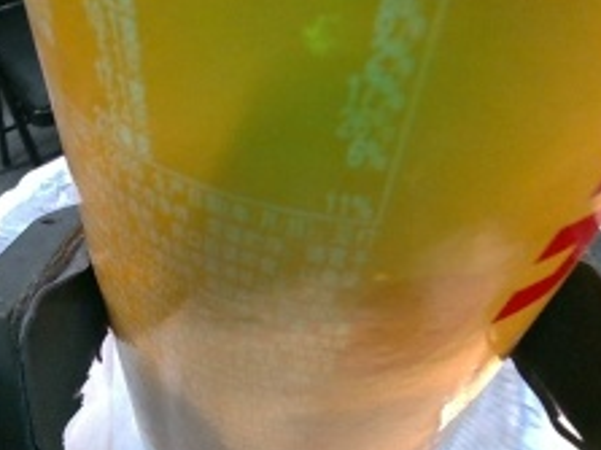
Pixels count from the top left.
1. Please tell me the depth of the spot at pixel (x=491, y=227) as seen from the camera.
Approximately 4.9 centimeters.
2. Please determine how far apart the spot at pixel (x=327, y=419) and the spot at pixel (x=491, y=227) are.
Straight line: 3.3 centimeters.
3. So how far away from us is the spot at pixel (x=327, y=419) in this picture?
It's 7.0 centimeters away.
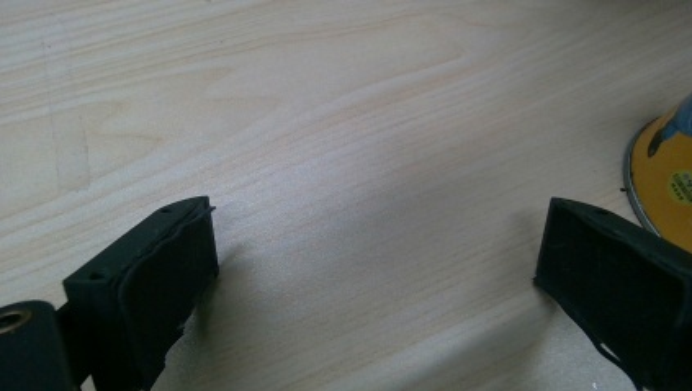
4. Please tell me the depth of the spot at pixel (x=367, y=234) as seen from the camera.
Approximately 10.7 centimeters.
5. Please determine how far apart the spot at pixel (x=71, y=105) and the spot at pixel (x=357, y=72) are.
Straight line: 10.5 centimeters.
6. So how far away from us is the spot at pixel (x=71, y=105) in this picture?
It's 12.8 centimeters away.
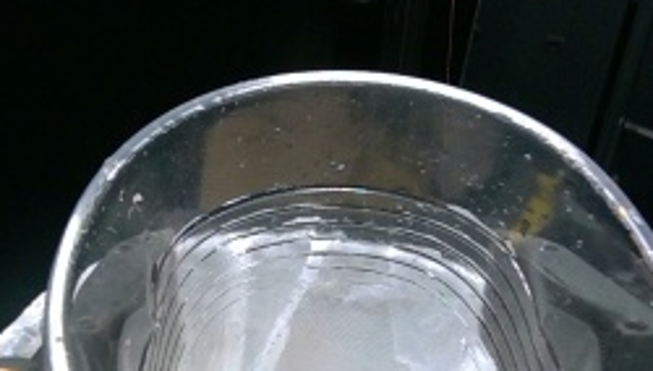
7. Please tell me the depth of the spot at pixel (x=591, y=142) as seen from the camera.
Approximately 146.5 centimeters.
8. Please determine how far apart the spot at pixel (x=48, y=24) and the spot at pixel (x=489, y=3) are.
Straight line: 101.7 centimeters.
9. So how far away from us is the spot at pixel (x=304, y=231) in this picture?
It's 14.5 centimeters away.
